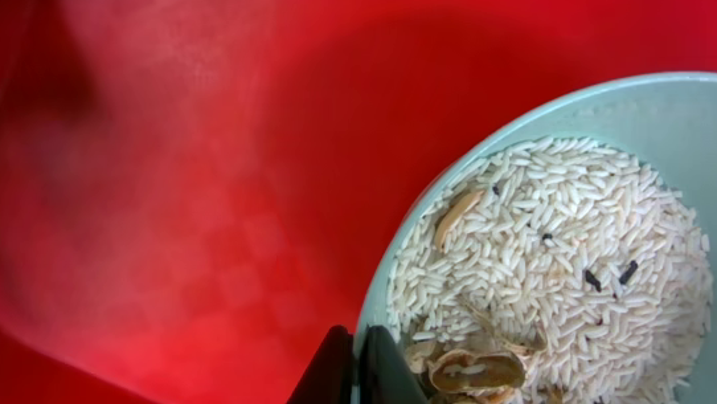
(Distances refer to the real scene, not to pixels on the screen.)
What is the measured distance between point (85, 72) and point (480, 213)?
0.375 ft

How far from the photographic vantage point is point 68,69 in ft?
0.377

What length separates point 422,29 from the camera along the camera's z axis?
11.6cm

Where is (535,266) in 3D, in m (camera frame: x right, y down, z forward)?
(0.048, 0.018, 0.118)

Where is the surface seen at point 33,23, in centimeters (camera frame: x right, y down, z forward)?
(-8.7, -4.8, 11.2)

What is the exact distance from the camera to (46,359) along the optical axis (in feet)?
0.430

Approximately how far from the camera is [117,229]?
0.125 meters

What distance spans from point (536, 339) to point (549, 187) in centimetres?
4.2

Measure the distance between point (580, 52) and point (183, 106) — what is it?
0.369ft

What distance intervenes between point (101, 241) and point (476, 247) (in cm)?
10.8

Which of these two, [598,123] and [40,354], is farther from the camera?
[40,354]

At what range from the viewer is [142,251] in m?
0.126

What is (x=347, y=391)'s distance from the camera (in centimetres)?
6.9

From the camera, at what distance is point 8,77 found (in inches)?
4.50

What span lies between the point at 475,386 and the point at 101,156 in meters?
0.120

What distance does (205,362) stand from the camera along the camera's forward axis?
0.135 meters

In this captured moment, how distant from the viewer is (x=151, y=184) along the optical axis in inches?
4.82

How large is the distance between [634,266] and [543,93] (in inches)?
2.20

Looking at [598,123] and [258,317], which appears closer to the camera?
[598,123]

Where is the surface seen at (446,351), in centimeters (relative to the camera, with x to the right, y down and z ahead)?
(2.3, 3.9, 11.3)
